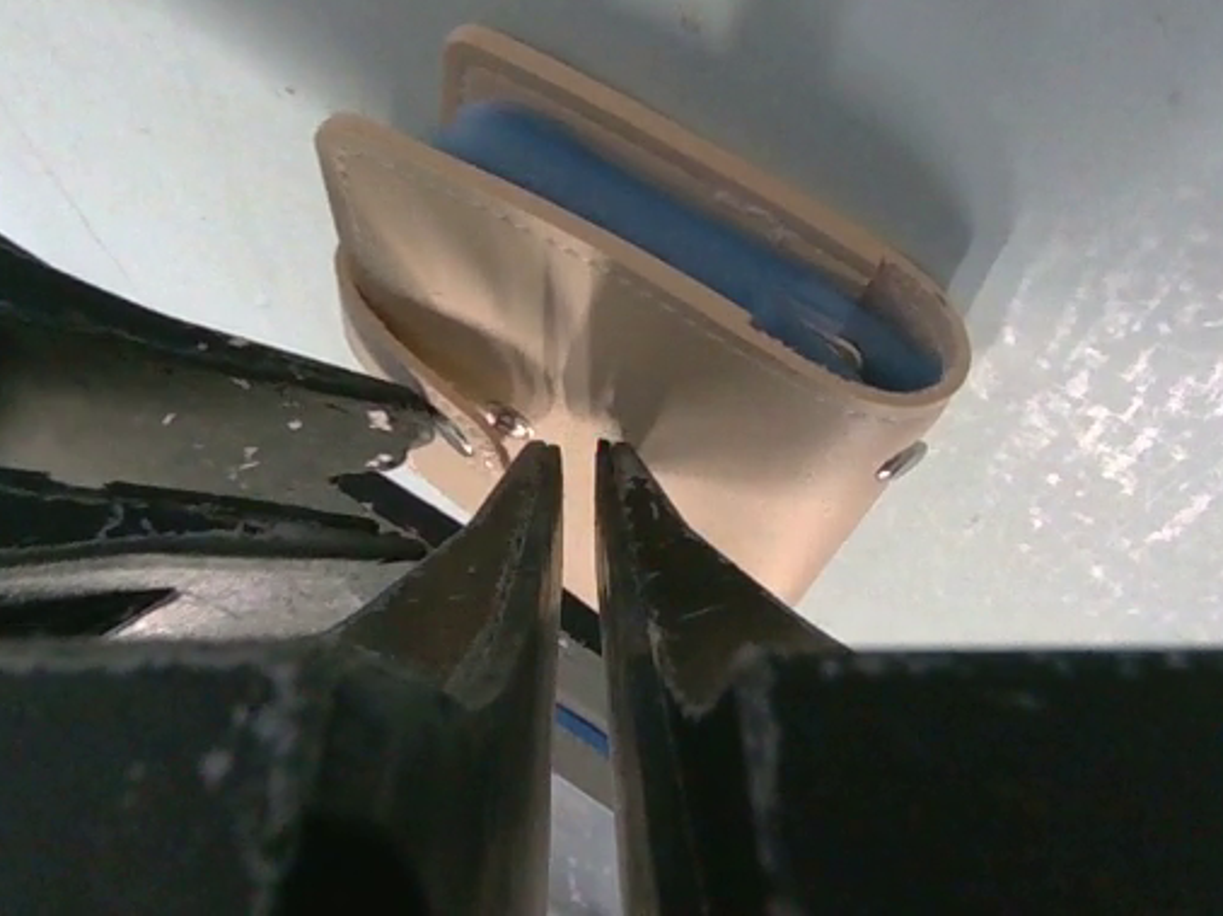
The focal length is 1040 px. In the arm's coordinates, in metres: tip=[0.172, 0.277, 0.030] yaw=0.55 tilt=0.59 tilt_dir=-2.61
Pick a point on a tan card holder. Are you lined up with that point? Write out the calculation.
Tan card holder: at (554, 337)
Spot straight below the gripper: (648, 372)
Error right in the image ≈ -0.004 m
Error up in the image ≈ 0.024 m
Image right, in the arm's axes = (cos(yaw), sin(yaw)) = (cos(0.55), sin(0.55)) = (0.853, 0.523)
Image up, in the arm's axes = (-sin(yaw), cos(yaw)) = (-0.523, 0.853)
Move = error right × image right + error up × image up = -0.004 × (0.853, 0.523) + 0.024 × (-0.523, 0.853) = (-0.016, 0.018) m
Goal = tip + move = (0.172, 0.277) + (-0.016, 0.018) = (0.156, 0.295) m
Length of the move = √((-0.016)² + 0.018²) = 0.024 m
Lined up (within 0.02 m)? 0.024 ≥ 0.02, so no
